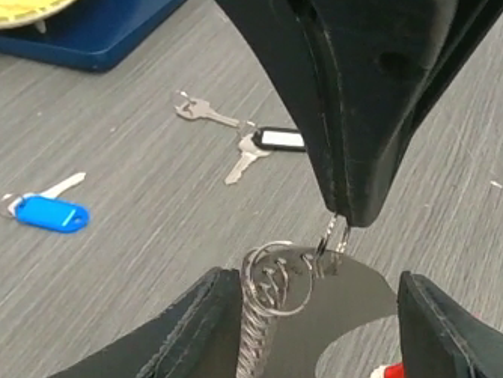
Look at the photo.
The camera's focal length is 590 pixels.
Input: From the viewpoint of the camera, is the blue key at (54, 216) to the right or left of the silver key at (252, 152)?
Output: left
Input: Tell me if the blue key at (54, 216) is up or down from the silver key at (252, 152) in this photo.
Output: down
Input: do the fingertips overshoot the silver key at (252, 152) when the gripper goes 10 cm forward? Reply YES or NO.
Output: NO
